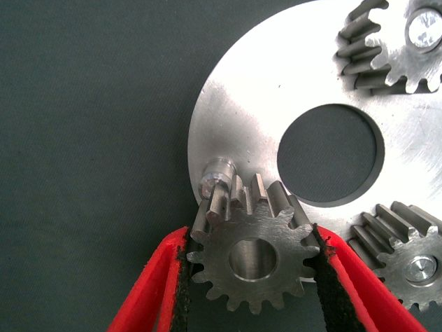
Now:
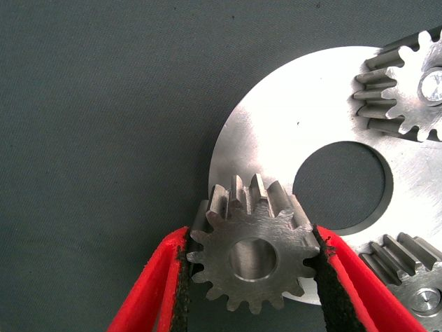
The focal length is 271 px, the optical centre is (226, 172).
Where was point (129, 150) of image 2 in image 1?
[103, 125]
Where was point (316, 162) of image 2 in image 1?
[301, 129]
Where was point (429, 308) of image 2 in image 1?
[424, 277]
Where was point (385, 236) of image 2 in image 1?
[378, 206]
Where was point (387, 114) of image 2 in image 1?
[371, 64]
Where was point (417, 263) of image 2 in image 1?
[410, 228]
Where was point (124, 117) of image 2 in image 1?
[97, 89]
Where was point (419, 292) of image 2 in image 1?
[414, 260]
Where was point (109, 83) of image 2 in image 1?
[78, 53]
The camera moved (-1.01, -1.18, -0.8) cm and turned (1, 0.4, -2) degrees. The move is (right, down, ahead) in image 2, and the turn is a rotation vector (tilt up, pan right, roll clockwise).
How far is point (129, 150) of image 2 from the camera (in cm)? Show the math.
Match in image 1: (103, 125)
Lens distortion: small
With the camera's turn undone = (103, 125) rotated by (-1, -0.4, 2) degrees = (103, 125)
Parallax in x = 103 − 129 = -26 px
Pixels from centre = 103 − 226 = -123 px
Depth = (focal length × move right − pixels from centre × move ahead) / parallax = (271 × (-1.01) − (-123) × (-0.8)) / (-26) = (-273.71 − 98.4) / (-26) = -372.11 / (-26) = 14.3 cm
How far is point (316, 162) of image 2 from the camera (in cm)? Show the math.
Match in image 1: (301, 129)
Lens distortion: small
With the camera's turn undone = (301, 129) rotated by (-1, -0.4, 2) degrees = (300, 137)
Parallax in y = 137 − 162 = -25 px
Pixels from centre = 137 − 172 = -35 px
Depth = (focal length × move down − pixels from centre × move ahead) / parallax = (271 × (-1.18) − (-35) × (-0.8)) / (-25) = (-319.78 − 28) / (-25) = -347.78 / (-25) = 13.9 cm
